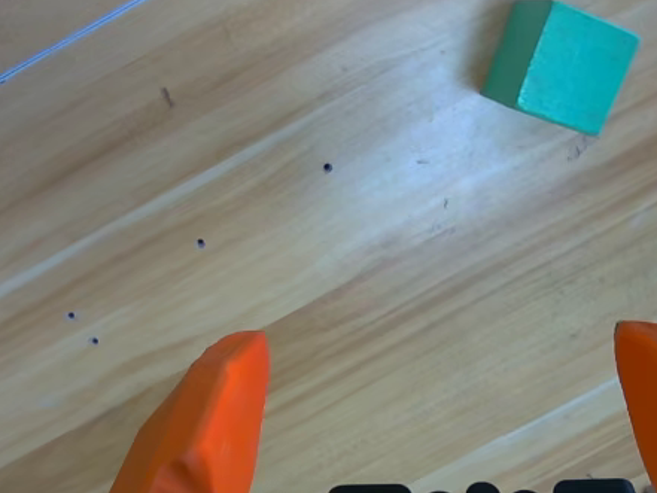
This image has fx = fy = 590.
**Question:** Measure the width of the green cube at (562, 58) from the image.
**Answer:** 2.1 in

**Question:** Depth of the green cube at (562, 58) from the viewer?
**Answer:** 8.7 in

